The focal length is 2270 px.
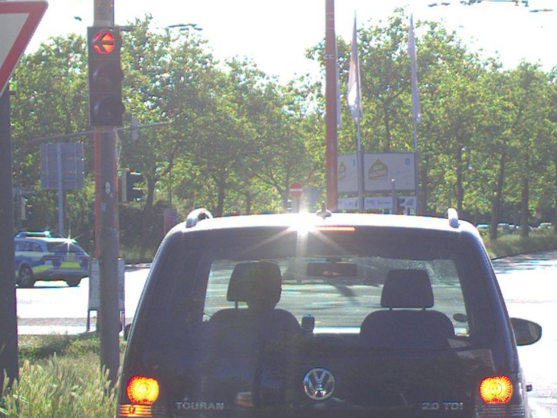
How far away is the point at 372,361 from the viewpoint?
27.8 feet

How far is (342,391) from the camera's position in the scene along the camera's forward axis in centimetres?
854

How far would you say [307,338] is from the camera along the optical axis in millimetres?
10308

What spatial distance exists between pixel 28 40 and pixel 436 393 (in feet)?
24.0

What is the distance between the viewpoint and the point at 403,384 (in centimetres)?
846

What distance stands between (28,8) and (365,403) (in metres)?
7.32

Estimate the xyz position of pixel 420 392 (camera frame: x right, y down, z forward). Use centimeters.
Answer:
(53, 68, 845)

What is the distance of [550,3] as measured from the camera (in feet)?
121

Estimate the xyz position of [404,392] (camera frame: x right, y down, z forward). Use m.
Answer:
(0.47, 0.68, 8.46)

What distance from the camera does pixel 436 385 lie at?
8.53m

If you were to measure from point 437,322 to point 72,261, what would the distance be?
195ft

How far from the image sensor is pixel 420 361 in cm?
848

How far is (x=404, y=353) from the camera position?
848cm

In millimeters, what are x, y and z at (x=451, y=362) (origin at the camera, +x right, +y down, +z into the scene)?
(648, 569, 8470)

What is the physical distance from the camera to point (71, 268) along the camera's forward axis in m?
67.8
